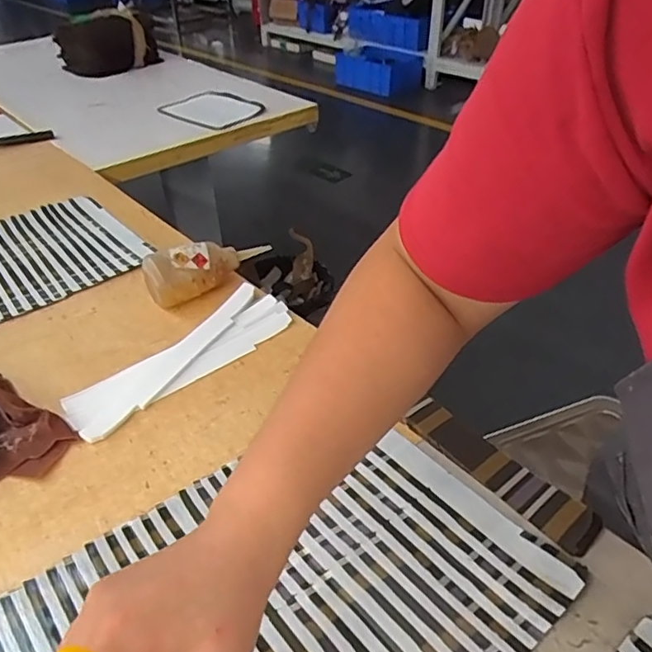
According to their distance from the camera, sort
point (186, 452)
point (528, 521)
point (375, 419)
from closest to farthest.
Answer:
point (375, 419)
point (528, 521)
point (186, 452)

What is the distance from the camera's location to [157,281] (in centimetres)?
65.7

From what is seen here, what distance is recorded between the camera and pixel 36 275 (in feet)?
2.462

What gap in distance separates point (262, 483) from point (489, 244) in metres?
0.159

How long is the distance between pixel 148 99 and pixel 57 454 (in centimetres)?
101.9

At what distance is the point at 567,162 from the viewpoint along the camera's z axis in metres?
0.223

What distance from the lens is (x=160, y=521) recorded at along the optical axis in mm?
459

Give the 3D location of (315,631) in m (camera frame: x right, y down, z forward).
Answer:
(-0.007, 0.214, 0.393)

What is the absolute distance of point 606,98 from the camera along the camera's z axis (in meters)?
0.193

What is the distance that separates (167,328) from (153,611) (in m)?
0.469

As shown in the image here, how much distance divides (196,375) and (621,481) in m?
0.398

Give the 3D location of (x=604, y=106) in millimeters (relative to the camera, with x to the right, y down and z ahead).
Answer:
(93, -73, 195)

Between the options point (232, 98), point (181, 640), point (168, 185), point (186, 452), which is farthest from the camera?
point (168, 185)

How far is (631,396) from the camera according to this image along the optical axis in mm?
267

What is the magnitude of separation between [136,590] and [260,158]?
2.756 meters

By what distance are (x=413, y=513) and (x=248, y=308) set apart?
31.5cm

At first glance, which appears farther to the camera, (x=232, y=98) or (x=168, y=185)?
(x=168, y=185)

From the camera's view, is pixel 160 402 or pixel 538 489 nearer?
pixel 538 489

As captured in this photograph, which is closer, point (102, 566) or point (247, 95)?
point (102, 566)

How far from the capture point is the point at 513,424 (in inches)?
34.95

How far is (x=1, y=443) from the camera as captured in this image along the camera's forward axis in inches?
20.59

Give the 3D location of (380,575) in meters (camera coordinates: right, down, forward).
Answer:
(0.040, 0.187, 0.425)

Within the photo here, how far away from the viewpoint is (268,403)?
0.571 meters
